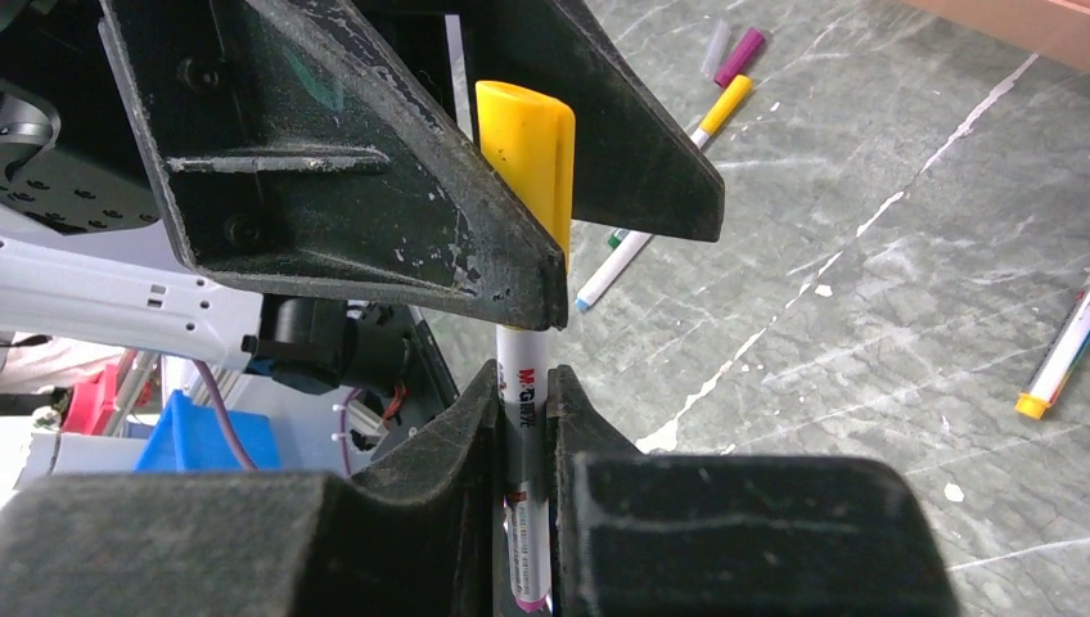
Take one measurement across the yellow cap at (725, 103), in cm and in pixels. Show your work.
Actual span ≈ 4.3 cm
Edges: (704, 131), (747, 77)
Span in pixels = sqrt((747 - 704)^2 + (131 - 77)^2) = 69 px
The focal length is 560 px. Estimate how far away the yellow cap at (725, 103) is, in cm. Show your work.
Depth = focal length * actual span / span in pixels = 560 * 4.3 / 69 = 34.9 cm
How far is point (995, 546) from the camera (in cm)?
22.8
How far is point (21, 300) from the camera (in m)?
0.341
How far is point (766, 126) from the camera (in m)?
0.353
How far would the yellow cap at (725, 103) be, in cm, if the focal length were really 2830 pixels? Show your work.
Depth = focal length * actual span / span in pixels = 2830 * 4.3 / 69 = 176.4 cm
